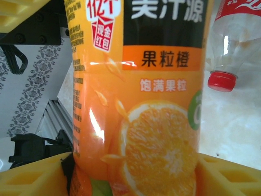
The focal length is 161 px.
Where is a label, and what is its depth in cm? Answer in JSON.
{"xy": [138, 102], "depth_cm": 5.3}
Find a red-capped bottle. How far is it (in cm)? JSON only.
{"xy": [232, 45], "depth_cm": 21.1}
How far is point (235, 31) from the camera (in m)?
0.199
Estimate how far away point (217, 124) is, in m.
0.221
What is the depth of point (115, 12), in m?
0.049
